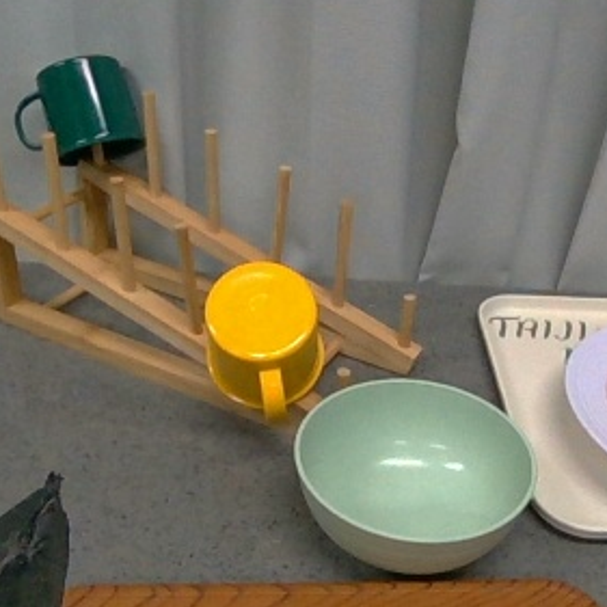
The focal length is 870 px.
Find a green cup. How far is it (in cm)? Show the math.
Pixel: (85, 96)
Edges: (62, 62), (85, 156)
Size in pixels = √((85 - 62)² + (156 - 62)²) = 97 px
True size ≈ 7.2 cm
Depth = focal length × true size / size in pixels = 870 × 7.2 / 97 = 64.6 cm
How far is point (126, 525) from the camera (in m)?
0.50
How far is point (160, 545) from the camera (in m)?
0.49
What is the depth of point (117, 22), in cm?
66.9
